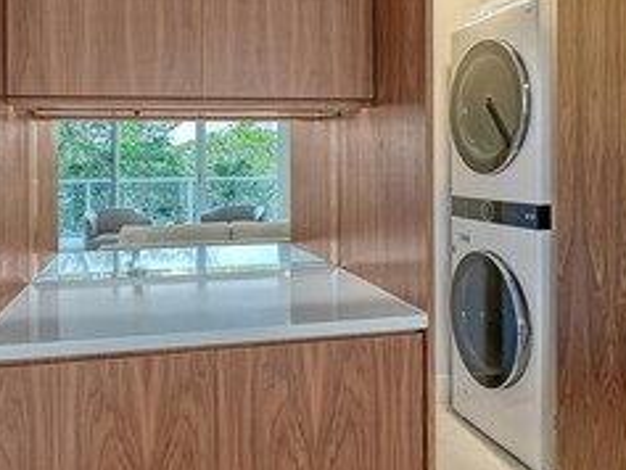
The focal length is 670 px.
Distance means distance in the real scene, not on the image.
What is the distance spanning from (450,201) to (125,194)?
1.49 metres

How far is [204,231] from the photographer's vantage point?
2.41 meters

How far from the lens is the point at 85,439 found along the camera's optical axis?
1.30m

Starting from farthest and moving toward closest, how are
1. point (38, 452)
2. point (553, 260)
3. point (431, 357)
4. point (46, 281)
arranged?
1. point (553, 260)
2. point (46, 281)
3. point (431, 357)
4. point (38, 452)

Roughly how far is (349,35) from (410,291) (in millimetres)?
686

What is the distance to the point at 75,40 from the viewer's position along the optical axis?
5.10 feet

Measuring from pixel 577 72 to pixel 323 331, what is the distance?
4.44ft

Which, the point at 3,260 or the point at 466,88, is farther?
the point at 466,88

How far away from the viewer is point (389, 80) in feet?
5.46

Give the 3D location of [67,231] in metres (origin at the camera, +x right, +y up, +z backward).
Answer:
(-0.86, 0.02, -2.30)

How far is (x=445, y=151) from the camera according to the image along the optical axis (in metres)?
3.15

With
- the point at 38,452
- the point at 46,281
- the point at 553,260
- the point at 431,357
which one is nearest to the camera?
the point at 38,452

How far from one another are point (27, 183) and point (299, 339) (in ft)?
3.41

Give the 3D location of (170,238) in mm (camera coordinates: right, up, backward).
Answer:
(-524, -4, -2424)

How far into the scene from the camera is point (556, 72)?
2359 millimetres

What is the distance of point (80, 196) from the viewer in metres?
2.26

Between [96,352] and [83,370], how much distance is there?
4 cm

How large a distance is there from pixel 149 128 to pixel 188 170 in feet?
0.74

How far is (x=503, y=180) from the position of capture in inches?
103

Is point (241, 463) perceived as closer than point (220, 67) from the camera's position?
Yes

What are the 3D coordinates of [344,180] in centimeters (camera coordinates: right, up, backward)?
(9, 17, -204)

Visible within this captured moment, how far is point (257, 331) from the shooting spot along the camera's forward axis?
1383 millimetres

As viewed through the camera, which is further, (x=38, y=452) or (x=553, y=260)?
(x=553, y=260)
